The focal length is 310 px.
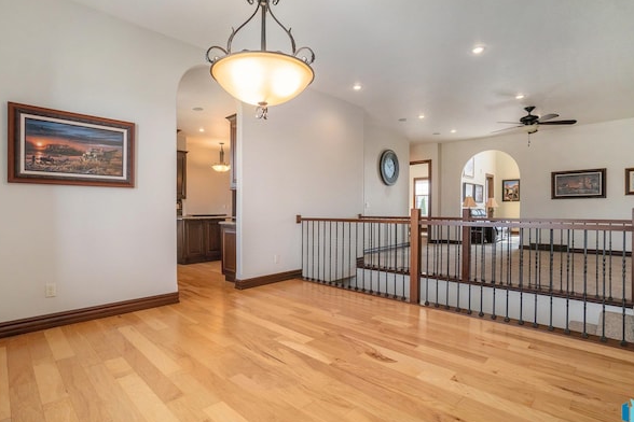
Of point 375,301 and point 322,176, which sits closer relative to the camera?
point 375,301

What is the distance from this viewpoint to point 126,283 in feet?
10.4

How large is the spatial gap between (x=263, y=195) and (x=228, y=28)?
203cm

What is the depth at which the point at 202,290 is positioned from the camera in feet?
13.5

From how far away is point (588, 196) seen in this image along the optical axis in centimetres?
713

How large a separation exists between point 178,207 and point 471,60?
659 centimetres

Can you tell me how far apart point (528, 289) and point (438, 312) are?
162 cm

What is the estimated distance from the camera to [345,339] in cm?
250

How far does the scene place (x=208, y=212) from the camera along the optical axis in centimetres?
846

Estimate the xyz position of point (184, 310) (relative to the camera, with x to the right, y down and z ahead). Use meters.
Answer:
(-1.41, 1.07, 3.25)

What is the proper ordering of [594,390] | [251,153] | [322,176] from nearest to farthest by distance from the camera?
[594,390] < [251,153] < [322,176]

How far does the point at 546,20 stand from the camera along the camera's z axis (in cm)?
318

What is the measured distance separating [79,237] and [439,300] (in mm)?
4854

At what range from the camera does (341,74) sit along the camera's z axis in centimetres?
452

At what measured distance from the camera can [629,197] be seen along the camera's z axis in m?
6.72

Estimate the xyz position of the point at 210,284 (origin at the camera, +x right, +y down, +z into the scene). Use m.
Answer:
(-1.53, 1.07, 4.40)

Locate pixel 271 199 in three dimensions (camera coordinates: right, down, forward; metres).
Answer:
(-0.67, -0.16, 4.48)

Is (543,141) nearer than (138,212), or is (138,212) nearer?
(138,212)

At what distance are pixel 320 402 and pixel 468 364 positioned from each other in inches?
42.9

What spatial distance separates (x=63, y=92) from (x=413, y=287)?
13.2 feet

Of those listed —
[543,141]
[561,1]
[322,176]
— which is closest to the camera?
[561,1]

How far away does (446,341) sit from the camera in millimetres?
2454

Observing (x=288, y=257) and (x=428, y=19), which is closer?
(x=428, y=19)
